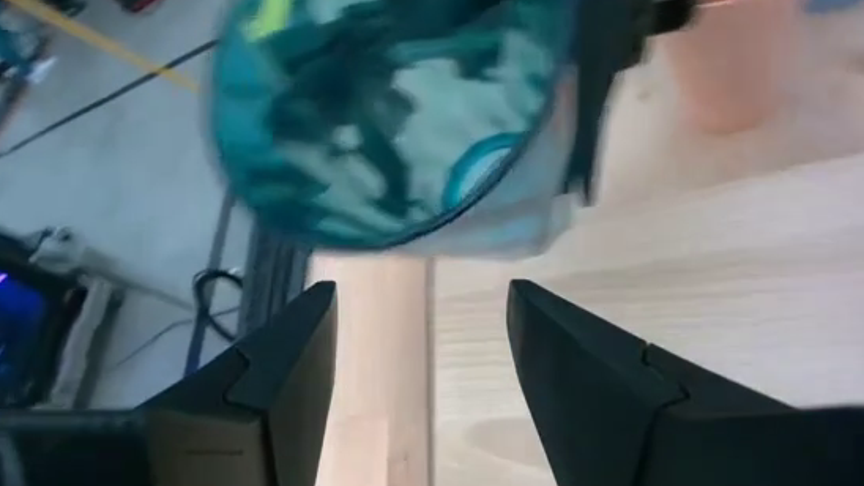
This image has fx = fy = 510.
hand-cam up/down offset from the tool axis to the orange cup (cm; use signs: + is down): -4.4
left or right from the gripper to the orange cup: right
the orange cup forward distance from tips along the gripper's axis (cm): 22.3
